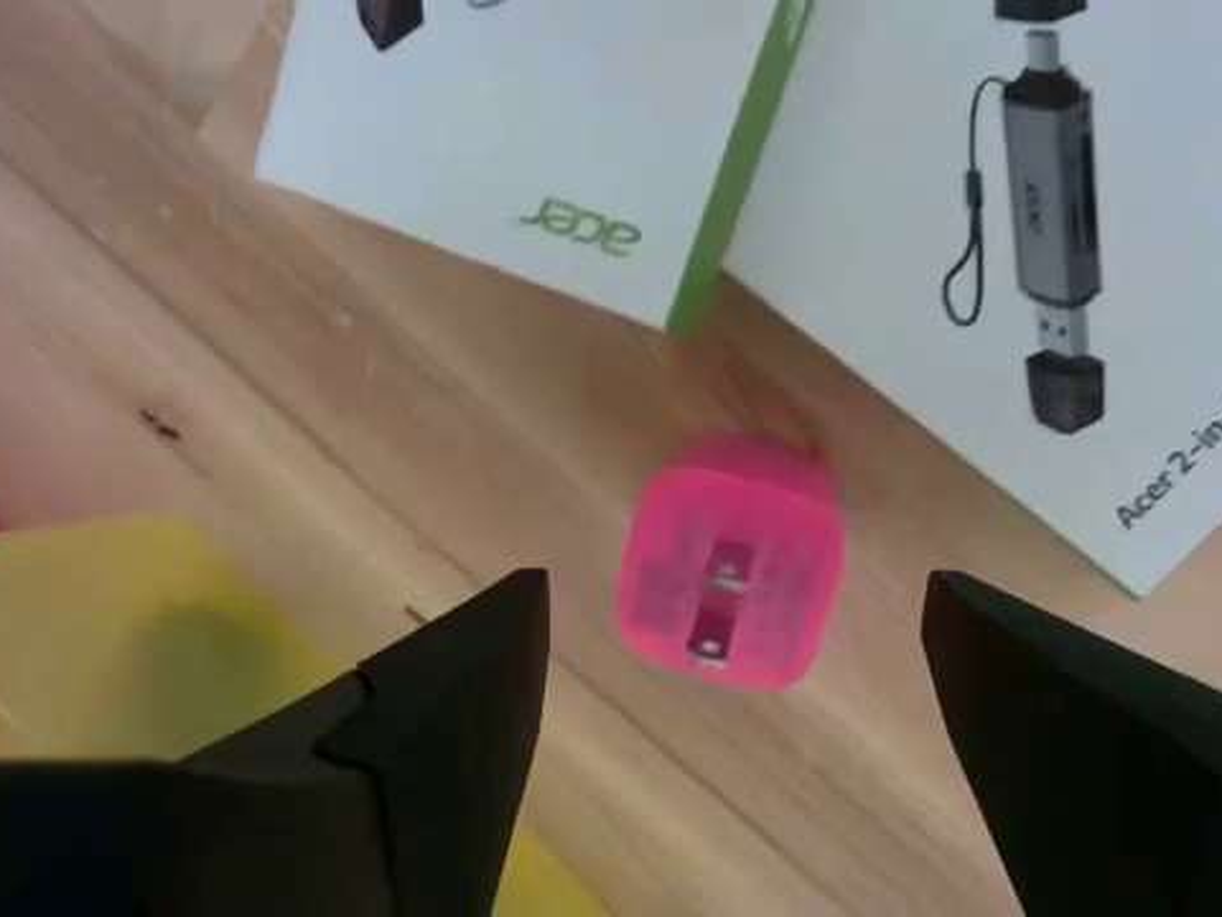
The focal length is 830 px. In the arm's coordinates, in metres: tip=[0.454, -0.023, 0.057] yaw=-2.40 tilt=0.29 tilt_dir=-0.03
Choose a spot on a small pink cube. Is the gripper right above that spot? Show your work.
Small pink cube: pixel (726, 566)
Going straight down, the gripper lands at: (759, 569)
Error right in the picture ≈ -0.006 m
Error up in the picture ≈ 0.000 m
Picture right, in the arm's axes = (cos(yaw), sin(yaw)) = (cos(-2.40), sin(-2.40)) = (-0.737, -0.675)
Picture up, in the arm's axes = (-sin(yaw), cos(yaw)) = (0.675, -0.737)
Move = error right · picture right + error up · picture up = -0.006 · (-0.737, -0.675) + 0.000 · (0.675, -0.737) = (0.004, 0.004) m
New position = tip + move = (0.454, -0.023) + (0.004, 0.004) = (0.458, -0.019) m
Distance to move = √(0.004² + 0.004²) = 0.006 m
Lined up (within 0.02 m)? 0.006 < 0.02, so yes
